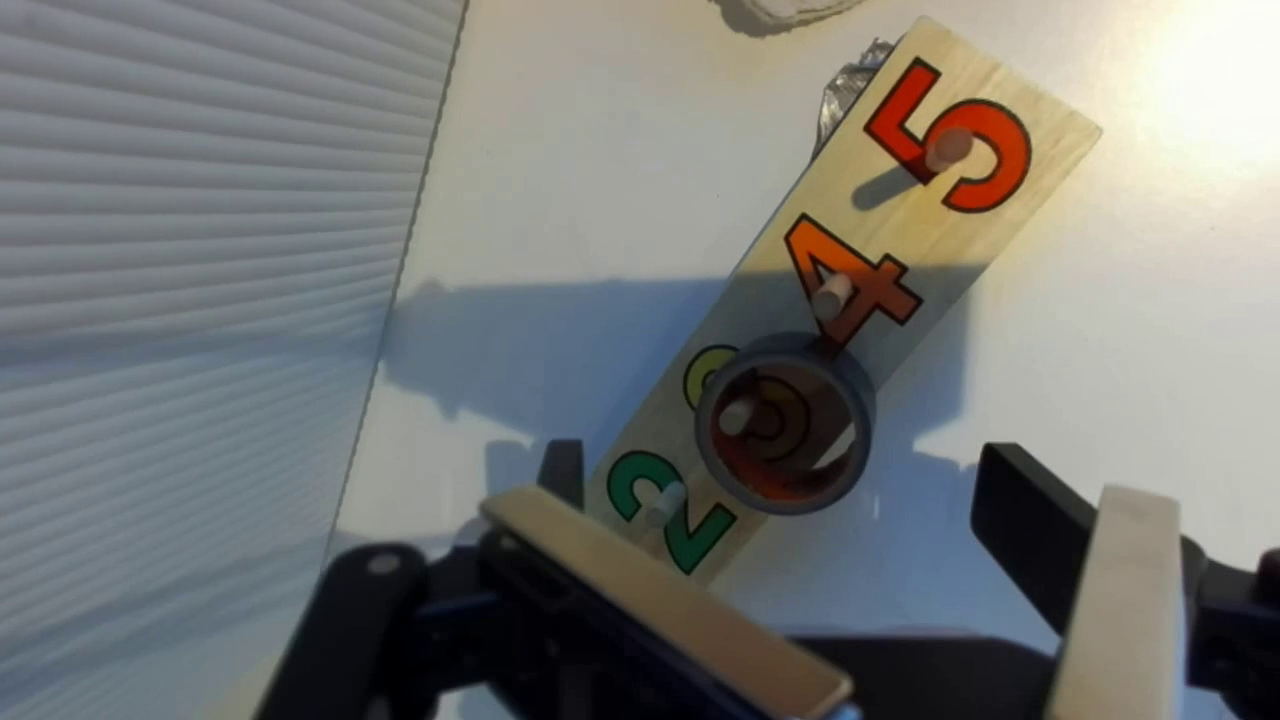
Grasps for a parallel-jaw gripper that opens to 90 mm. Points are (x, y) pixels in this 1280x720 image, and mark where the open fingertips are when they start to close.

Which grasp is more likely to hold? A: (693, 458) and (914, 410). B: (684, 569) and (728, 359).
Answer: A

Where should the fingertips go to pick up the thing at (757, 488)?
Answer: [[688, 354], [898, 485]]

